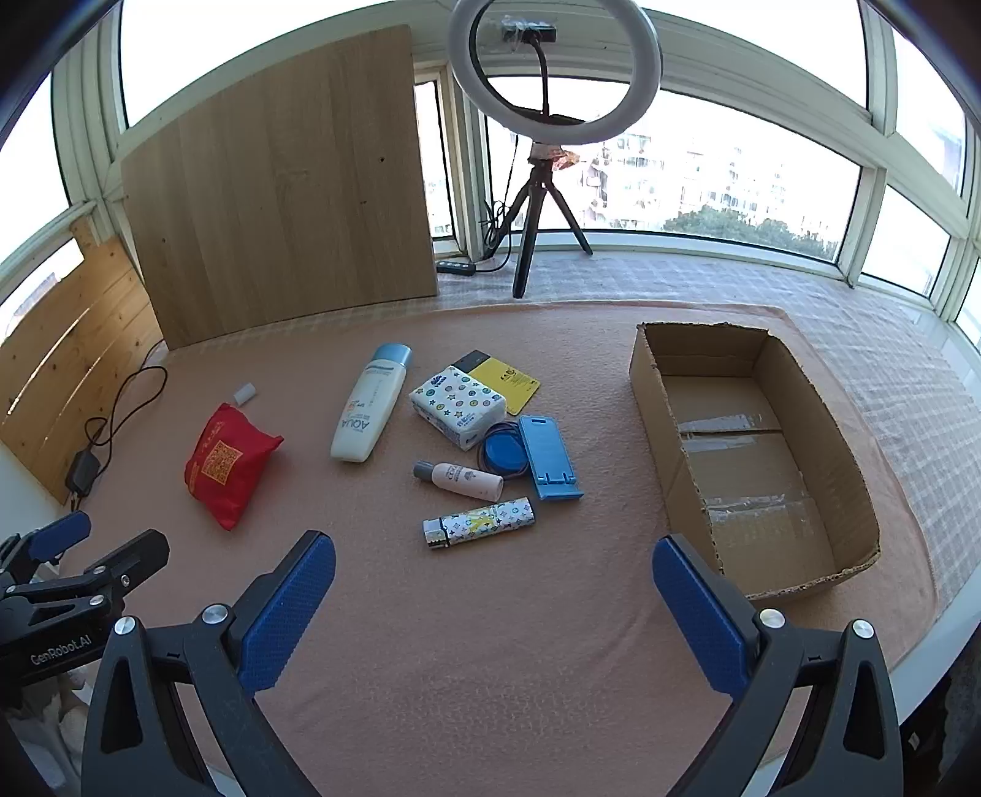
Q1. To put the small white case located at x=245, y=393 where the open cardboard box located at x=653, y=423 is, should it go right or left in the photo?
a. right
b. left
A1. a

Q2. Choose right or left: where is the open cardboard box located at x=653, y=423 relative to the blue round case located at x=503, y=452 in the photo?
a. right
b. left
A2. a

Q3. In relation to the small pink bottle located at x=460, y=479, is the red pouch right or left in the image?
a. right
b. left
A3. b

